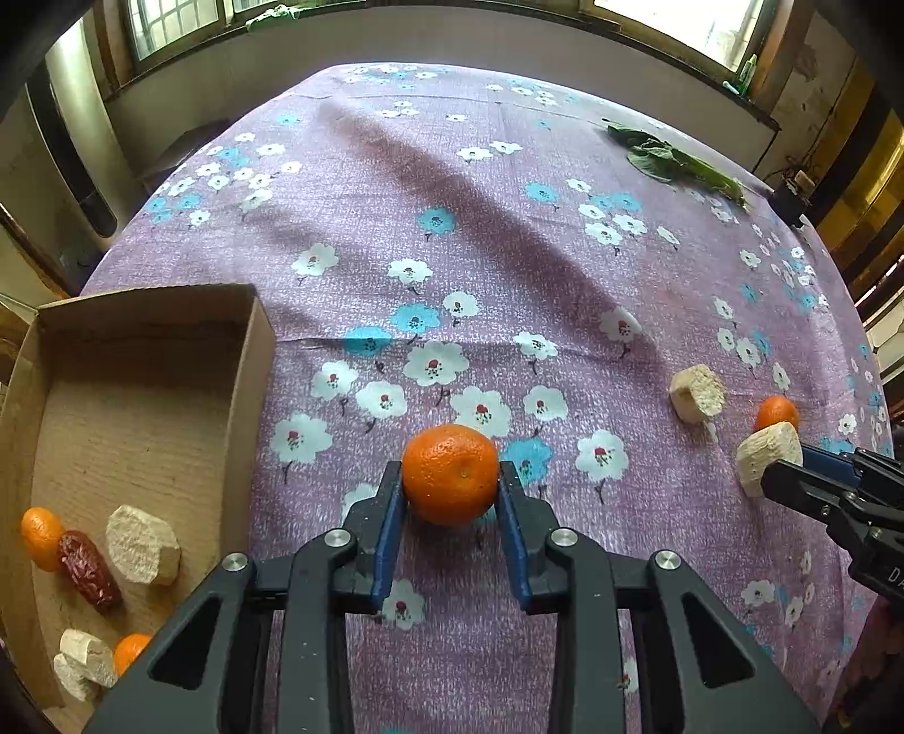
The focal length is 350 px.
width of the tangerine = 3.1 cm
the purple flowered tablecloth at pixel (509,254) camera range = 17.8 cm
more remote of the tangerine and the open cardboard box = the open cardboard box
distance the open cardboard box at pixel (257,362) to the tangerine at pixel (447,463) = 8.8 cm
